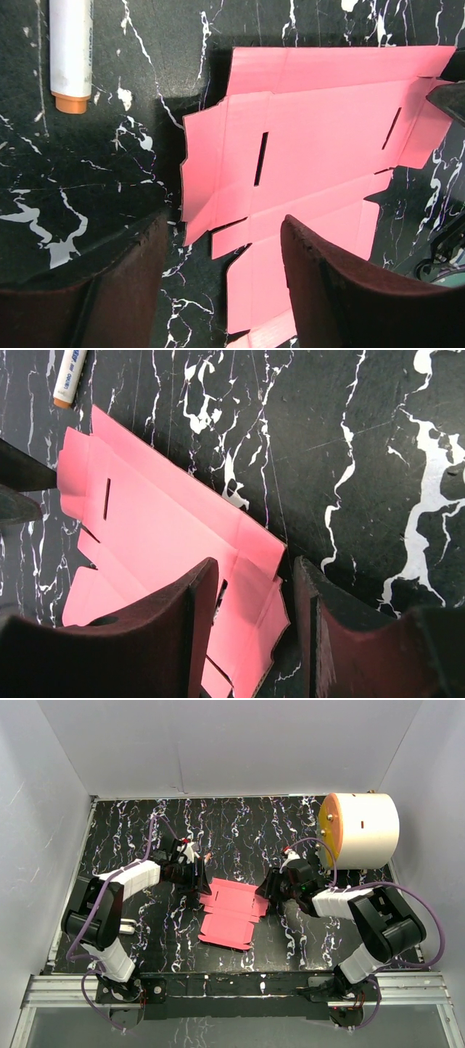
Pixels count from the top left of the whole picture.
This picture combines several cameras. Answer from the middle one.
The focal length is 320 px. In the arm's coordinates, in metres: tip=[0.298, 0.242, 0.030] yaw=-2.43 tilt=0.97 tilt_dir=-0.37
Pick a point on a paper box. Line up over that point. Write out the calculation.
Paper box: pixel (157, 531)
Spot straight below the gripper: (262, 561)
Gap right in the image ≈ -0.083 m
Gap up in the image ≈ 0.012 m
Image right, in the arm's axes = (cos(yaw), sin(yaw)) = (cos(-2.43), sin(-2.43)) = (-0.757, -0.653)
Image up, in the arm's axes = (-sin(yaw), cos(yaw)) = (0.653, -0.757)
Move = gap right × image right + gap up × image up = -0.083 × (-0.757, -0.653) + 0.012 × (0.653, -0.757) = (0.071, 0.045) m
Goal = tip + move = (0.298, 0.242) + (0.071, 0.045) = (0.369, 0.287) m
Distance to move = √(0.071² + 0.045²) = 0.084 m
Lined up to begin with (within 0.02 m)? 0.084 ≥ 0.02, so no
